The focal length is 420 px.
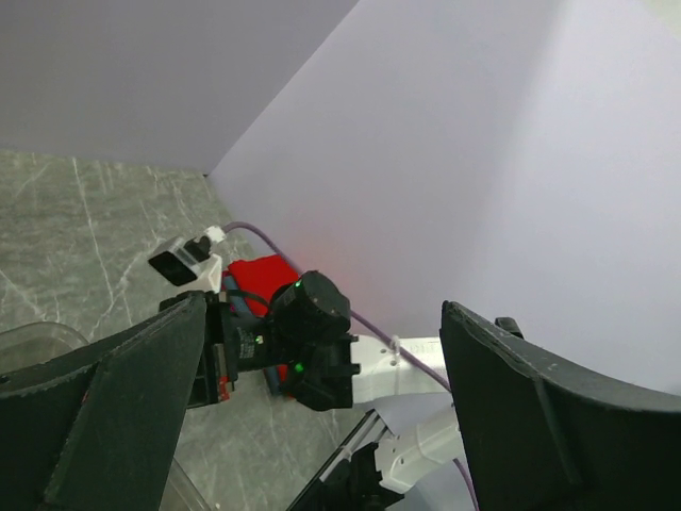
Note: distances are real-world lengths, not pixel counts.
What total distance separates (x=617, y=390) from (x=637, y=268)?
0.793m

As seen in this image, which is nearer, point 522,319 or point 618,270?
point 618,270

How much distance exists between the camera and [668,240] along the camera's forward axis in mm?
689

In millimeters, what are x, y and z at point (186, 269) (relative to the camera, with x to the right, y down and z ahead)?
(-145, 11, 397)

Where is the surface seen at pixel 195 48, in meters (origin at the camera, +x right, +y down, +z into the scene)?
(-0.253, -0.368, 0.725)

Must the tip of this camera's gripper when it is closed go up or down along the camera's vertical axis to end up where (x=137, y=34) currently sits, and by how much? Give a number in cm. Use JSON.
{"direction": "up", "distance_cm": 36.4}

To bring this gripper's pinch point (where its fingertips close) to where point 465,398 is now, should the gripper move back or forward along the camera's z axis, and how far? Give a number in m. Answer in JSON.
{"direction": "back", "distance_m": 0.030}

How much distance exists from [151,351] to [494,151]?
0.801m

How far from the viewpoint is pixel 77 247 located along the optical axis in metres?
0.638

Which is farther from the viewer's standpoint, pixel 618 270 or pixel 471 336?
pixel 618 270

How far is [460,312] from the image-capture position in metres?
0.128

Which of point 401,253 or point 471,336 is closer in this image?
point 471,336

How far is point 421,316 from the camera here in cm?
88.4

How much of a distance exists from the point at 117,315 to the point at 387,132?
615 mm

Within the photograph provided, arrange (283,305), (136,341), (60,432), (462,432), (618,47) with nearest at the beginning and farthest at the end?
(60,432), (136,341), (462,432), (283,305), (618,47)

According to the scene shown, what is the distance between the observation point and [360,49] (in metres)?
0.881

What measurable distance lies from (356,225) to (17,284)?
0.612m

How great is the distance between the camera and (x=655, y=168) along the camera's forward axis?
0.687 metres

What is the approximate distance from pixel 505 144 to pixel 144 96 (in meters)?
0.672

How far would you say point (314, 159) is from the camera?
0.954m

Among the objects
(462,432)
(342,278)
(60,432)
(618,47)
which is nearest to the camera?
(60,432)

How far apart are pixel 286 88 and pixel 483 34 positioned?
0.437m

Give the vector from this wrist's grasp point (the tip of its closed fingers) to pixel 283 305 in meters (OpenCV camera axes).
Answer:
(-0.050, 0.030, 0.272)

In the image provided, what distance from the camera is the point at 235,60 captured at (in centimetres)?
80.5

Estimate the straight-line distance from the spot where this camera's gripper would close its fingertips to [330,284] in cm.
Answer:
29.0

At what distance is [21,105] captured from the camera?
622 mm

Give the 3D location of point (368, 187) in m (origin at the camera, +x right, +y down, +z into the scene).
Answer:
(0.064, -0.153, 0.906)
